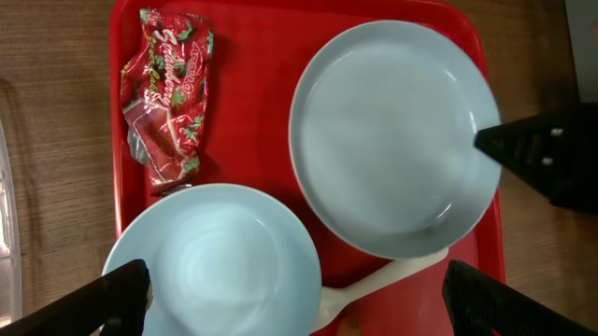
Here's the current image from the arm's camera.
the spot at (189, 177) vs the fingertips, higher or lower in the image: higher
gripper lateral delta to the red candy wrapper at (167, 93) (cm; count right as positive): -8.7
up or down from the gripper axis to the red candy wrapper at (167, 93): up
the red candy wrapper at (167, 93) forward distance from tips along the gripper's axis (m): 0.131
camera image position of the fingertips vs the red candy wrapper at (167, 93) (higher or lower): lower
